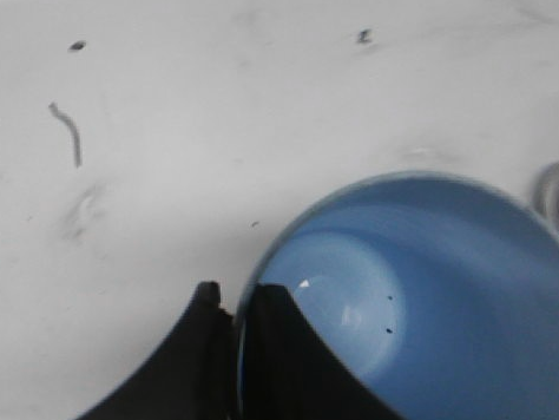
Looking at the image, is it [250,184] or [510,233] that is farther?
[250,184]

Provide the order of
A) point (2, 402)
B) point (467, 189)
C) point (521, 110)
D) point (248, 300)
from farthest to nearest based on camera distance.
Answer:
1. point (521, 110)
2. point (2, 402)
3. point (467, 189)
4. point (248, 300)

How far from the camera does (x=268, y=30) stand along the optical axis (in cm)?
29.5

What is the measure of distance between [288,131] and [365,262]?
0.394ft

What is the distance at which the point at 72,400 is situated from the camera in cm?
26.7

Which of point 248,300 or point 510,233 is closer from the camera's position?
point 248,300

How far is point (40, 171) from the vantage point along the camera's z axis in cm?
27.9

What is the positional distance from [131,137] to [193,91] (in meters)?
0.039

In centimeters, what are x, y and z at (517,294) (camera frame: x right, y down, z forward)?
(6.7, 2.4, 16.8)

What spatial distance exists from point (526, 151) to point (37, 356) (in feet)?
0.843

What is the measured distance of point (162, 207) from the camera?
0.281 metres

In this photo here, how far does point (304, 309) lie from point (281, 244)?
0.87 inches

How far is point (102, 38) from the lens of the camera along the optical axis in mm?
288

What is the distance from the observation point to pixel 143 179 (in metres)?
0.282

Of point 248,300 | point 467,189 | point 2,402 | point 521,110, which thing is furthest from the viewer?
point 521,110

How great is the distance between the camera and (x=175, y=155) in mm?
285

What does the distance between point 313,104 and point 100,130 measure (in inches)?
4.23

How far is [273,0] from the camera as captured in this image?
0.297 m

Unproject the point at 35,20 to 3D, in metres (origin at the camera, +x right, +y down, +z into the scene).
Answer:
(-0.124, -0.096, 0.287)

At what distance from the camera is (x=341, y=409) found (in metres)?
0.076

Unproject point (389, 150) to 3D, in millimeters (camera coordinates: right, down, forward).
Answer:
(55, -30, 293)

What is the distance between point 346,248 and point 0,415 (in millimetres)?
187

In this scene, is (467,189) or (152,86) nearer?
(467,189)
